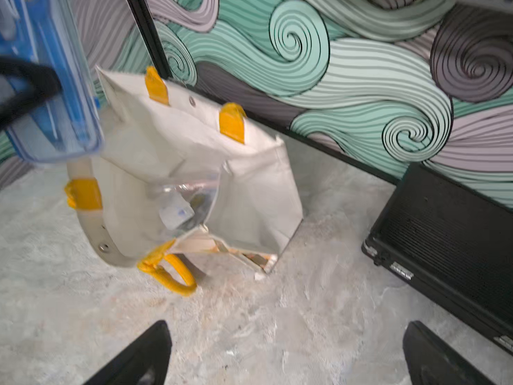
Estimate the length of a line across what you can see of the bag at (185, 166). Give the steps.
Physical span ≈ 20.5 cm
Edge pixels: (182, 252), (188, 90)
Span in pixels = √((188 - 182)² + (252 - 90)²) = 162 px
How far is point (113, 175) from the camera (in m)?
0.36
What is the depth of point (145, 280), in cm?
40.5
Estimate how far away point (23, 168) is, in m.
0.53
